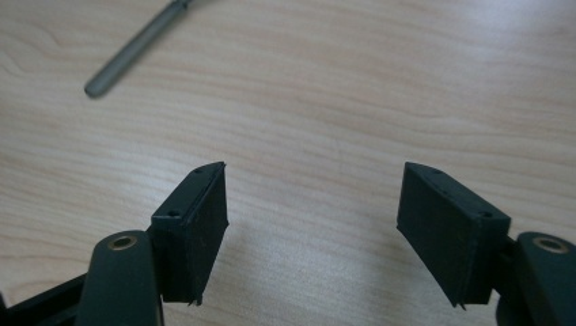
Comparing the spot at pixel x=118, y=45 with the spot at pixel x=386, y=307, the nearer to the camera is the spot at pixel x=386, y=307.
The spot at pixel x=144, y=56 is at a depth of 7.1 inches.
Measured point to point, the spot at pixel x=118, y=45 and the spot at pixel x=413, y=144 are 7.4 inches apart.
